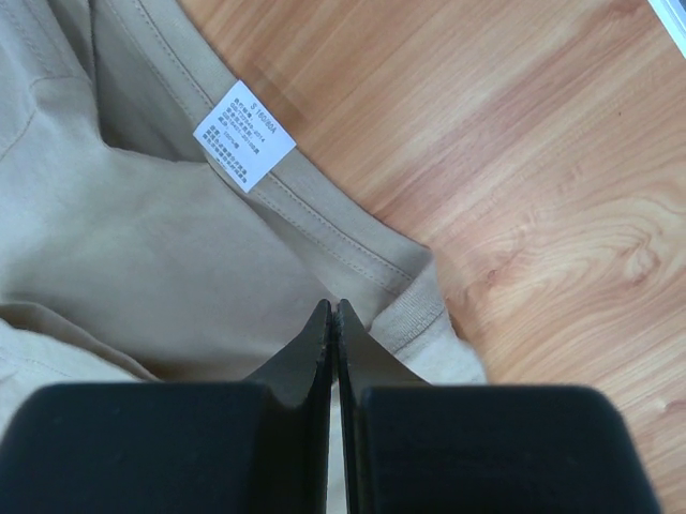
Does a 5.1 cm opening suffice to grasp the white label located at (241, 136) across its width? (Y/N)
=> Y.
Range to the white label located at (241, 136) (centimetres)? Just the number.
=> 16.6
